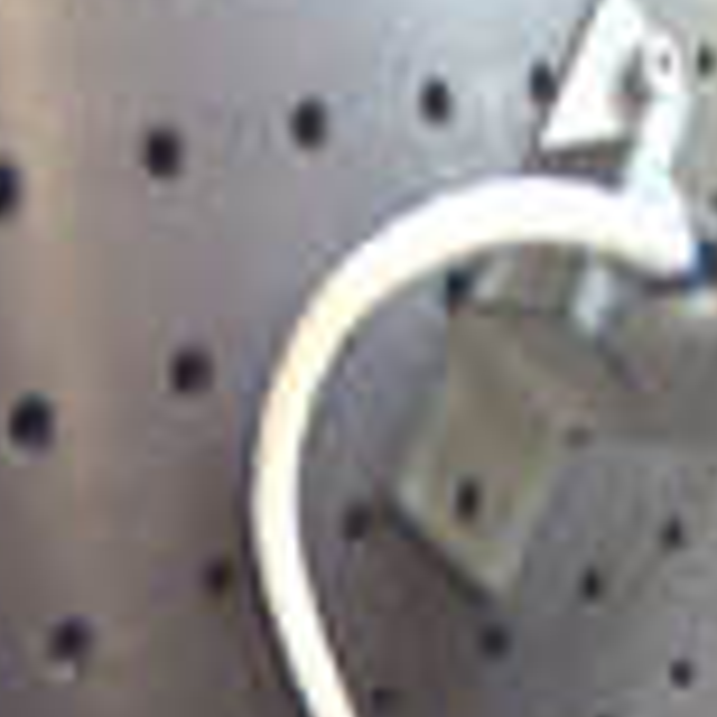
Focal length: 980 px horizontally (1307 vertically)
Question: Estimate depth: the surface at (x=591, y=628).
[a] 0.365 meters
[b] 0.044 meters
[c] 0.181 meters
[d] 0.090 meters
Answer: c

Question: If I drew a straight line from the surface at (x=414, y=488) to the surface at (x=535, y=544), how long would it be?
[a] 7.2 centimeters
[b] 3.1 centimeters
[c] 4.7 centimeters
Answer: b

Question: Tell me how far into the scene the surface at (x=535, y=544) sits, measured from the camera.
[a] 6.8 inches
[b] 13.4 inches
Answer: a

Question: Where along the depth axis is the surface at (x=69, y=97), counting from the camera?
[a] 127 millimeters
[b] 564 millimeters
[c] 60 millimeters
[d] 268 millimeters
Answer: a

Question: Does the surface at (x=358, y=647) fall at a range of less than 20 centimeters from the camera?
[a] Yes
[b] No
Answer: a

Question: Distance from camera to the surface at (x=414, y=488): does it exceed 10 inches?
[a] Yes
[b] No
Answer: b

